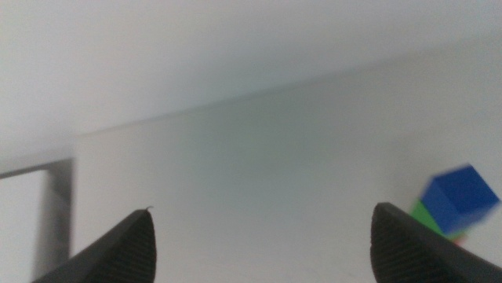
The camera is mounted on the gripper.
**will need to grip the blue cube, how wide is it**
~6.6 cm

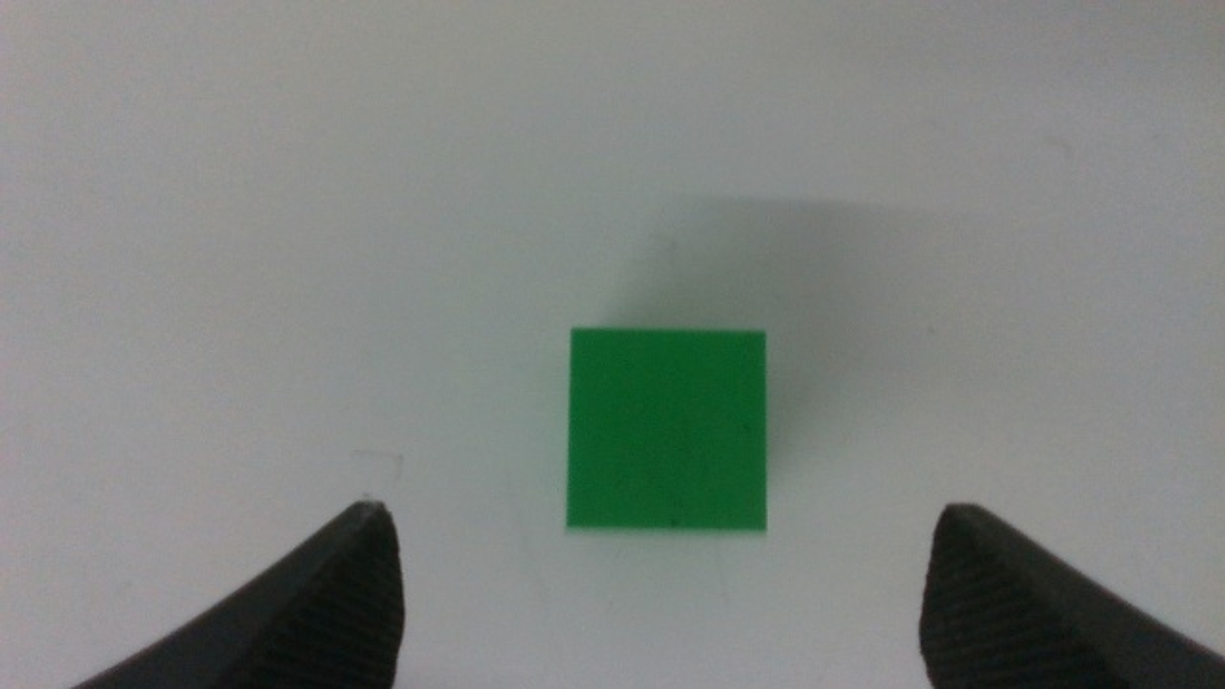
**will need to grip the green cube, how wide is it**
~4.9 cm

